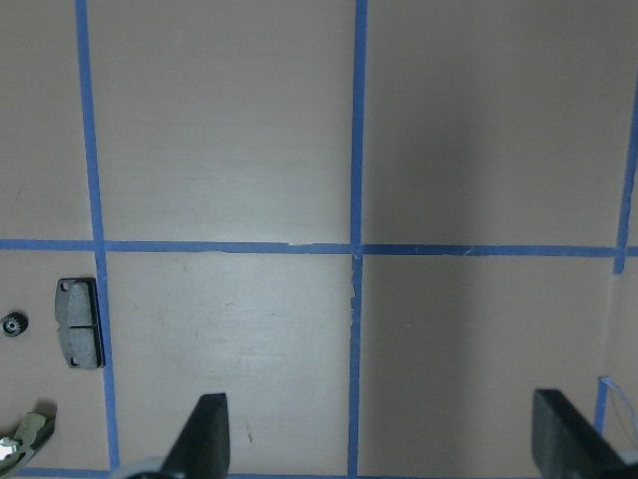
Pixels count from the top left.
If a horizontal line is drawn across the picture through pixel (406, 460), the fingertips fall above it.
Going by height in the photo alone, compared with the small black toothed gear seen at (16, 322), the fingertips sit lower.
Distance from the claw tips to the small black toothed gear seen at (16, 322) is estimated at 17 inches.
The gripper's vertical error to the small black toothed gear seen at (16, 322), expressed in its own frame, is 3 inches down.
